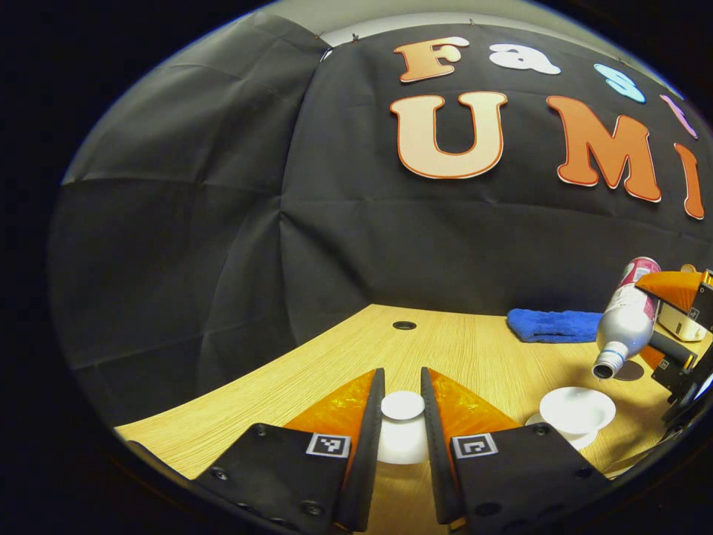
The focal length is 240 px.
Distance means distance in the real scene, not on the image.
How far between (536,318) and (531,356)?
0.161m

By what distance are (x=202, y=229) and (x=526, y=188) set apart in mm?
774

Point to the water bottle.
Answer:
(627, 320)

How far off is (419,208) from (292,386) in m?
0.543

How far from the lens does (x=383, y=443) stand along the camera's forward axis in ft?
0.239

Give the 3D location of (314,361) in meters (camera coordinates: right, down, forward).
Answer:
(-0.077, 0.178, 0.371)

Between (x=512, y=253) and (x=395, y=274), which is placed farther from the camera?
(x=395, y=274)

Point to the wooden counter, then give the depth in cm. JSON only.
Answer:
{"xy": [337, 364], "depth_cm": 36.7}

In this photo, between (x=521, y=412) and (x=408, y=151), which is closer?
(x=521, y=412)

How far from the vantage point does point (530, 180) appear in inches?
17.17

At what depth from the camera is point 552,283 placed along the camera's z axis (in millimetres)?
468

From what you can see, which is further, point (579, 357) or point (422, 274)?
point (422, 274)

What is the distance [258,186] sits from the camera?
1.892ft

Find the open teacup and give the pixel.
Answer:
[578, 410]

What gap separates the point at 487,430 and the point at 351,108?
857 mm

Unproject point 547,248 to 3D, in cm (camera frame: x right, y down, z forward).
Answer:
(47.8, -6.0, 45.8)

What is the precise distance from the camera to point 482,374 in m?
0.303

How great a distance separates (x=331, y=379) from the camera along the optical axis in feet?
1.035

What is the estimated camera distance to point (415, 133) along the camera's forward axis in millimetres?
561

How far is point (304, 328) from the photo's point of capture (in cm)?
75.6

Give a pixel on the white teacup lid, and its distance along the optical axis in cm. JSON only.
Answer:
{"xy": [402, 429], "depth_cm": 8.0}
